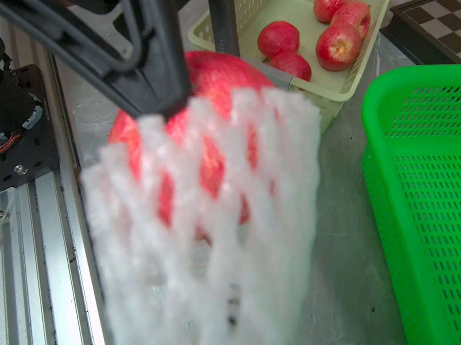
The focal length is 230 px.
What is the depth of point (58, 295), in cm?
23.8
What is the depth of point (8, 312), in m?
0.230
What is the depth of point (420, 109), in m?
0.267
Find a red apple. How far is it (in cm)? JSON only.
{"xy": [278, 39], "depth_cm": 33.7}
